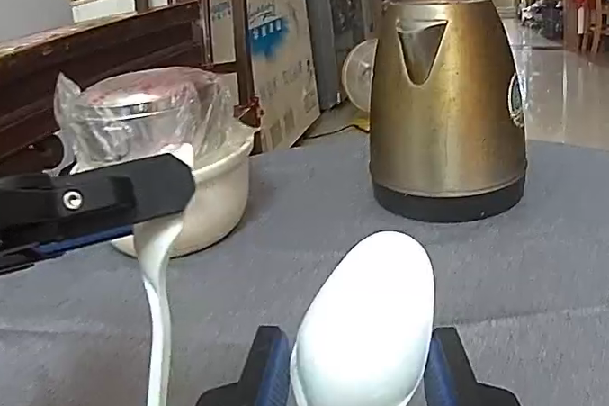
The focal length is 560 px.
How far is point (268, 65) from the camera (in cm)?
222.0
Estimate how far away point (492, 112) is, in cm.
48.4
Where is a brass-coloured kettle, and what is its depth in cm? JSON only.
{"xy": [446, 108], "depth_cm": 47.6}
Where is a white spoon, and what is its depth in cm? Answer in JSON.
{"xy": [362, 343], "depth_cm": 12.1}
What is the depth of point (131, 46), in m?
0.779
